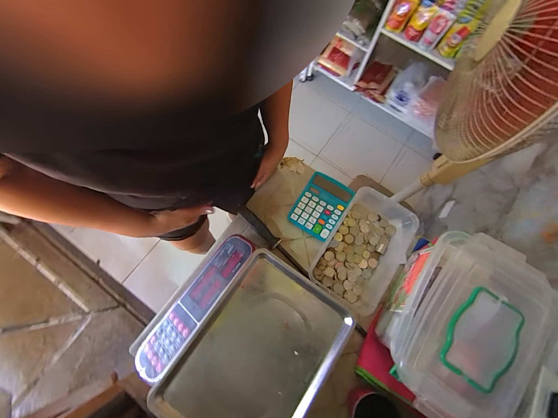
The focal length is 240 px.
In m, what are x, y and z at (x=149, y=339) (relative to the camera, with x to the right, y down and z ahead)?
(-0.266, 0.267, 0.502)

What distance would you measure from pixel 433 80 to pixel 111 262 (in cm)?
187.6

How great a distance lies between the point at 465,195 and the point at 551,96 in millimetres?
759

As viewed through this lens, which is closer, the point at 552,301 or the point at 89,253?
the point at 552,301

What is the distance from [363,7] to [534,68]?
3.901ft

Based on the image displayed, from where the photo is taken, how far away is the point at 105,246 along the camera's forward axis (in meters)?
1.24

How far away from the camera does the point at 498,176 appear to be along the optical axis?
2.779 feet

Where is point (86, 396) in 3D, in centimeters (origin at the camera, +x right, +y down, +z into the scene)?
(-81.5, 79.5, 103.5)

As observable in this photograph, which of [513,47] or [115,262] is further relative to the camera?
[115,262]

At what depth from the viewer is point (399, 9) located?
98.7 centimetres

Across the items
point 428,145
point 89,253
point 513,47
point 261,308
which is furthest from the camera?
point 428,145

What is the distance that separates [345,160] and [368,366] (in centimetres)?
130.9

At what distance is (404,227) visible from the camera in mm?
615

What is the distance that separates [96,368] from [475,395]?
1.40 metres

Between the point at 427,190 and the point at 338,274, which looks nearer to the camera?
the point at 338,274

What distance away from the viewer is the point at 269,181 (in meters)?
0.65

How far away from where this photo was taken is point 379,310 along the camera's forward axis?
547 millimetres

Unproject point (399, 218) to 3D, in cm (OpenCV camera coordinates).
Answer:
(30.0, 2.3, 61.1)

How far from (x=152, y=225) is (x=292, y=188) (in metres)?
0.35

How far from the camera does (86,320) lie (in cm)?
99.3

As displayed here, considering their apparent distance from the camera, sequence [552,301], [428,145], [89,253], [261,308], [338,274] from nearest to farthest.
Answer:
[552,301], [338,274], [261,308], [89,253], [428,145]

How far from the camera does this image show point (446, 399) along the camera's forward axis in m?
0.38

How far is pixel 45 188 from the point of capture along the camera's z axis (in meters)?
0.36
